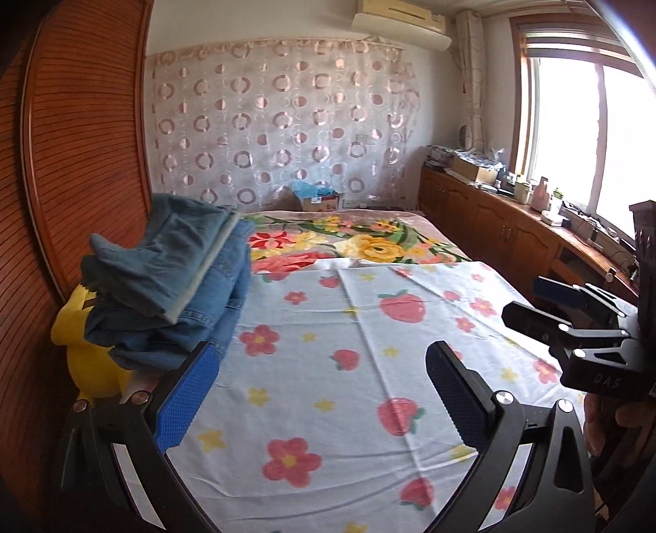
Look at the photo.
Q: how far apart the spot at <281, 460> and the spot at <530, 178>
Give it in feet. Round it. Answer in JSON.
A: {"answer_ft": 7}
Q: Distance of the spot at <335, 165> from the lens (feet)? Round it. Answer in JSON.
A: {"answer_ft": 6}
Q: Figure out whether the spot at <160, 352> or the spot at <530, 178> is nearer the camera. Answer in JSON.
A: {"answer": "spot at <160, 352>"}
